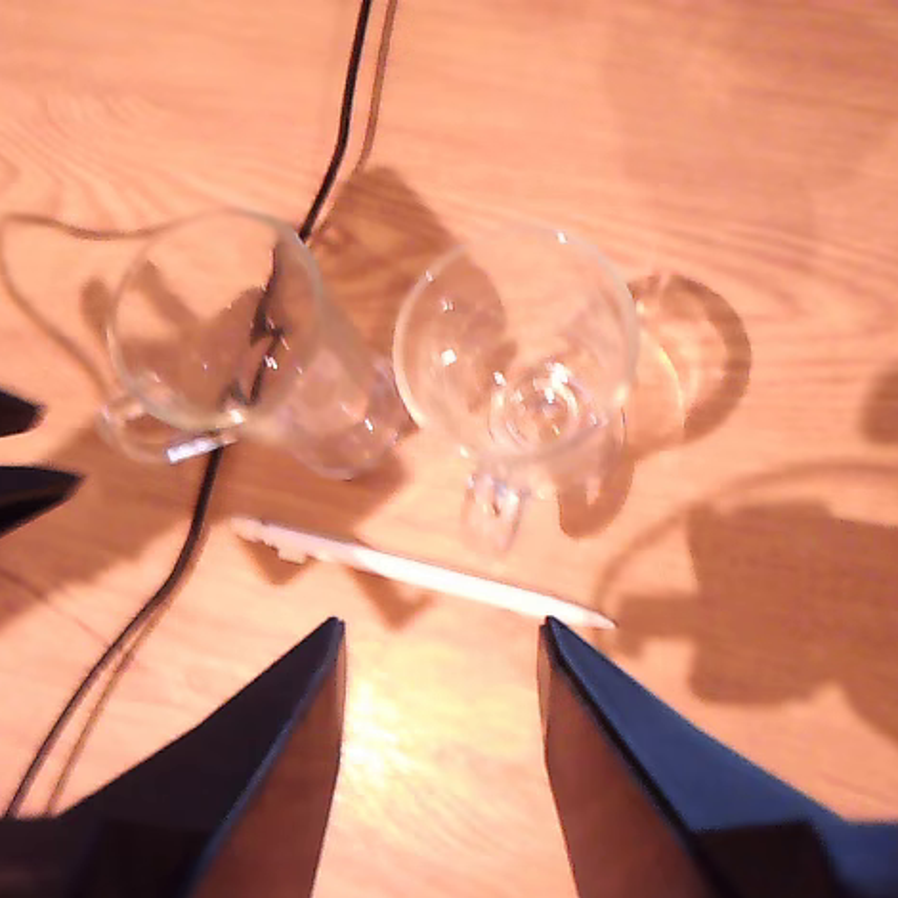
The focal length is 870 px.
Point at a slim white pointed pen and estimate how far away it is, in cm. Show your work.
Location: (293, 543)
Edge pixels: (233, 530), (610, 622)
Span in the image = √((610 − 233)² + (622 − 530)²) = 388 px
True span ≈ 15.0 cm
Depth = focal length × true span / span in the image = 870 × 15.0 / 388 = 33.6 cm
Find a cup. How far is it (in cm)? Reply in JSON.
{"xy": [230, 342], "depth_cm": 36.0}
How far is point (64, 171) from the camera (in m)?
0.397
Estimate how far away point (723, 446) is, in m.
0.314
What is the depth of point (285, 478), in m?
0.347
